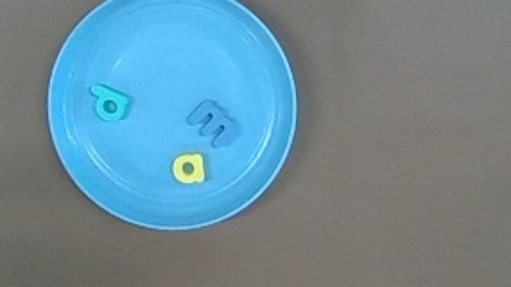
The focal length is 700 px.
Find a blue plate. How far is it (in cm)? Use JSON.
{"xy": [173, 101], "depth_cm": 57.3}
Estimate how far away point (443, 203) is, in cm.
58.5
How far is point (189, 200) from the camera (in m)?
0.577
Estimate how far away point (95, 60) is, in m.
0.565
